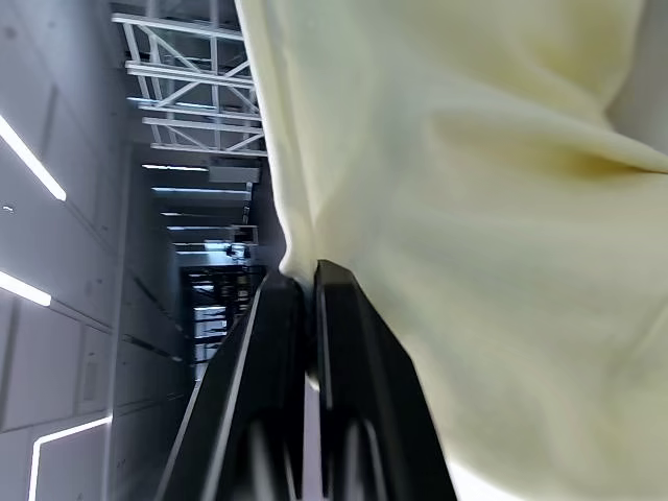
How far from the camera would you say the spot at pixel 225,364 is in centimeters? -> 6.0 centimeters
How far apart are the spot at pixel 263,290 and the spot at pixel 362,313 in real space, point to point in centimeters? -> 2.4 centimeters
Give me the depth of the spot at pixel 334,312. Use centimeters. -> 6.9 centimeters
Give me the range from the camera to the spot at pixel 263,290. Use centimeters. -> 7.4 centimeters
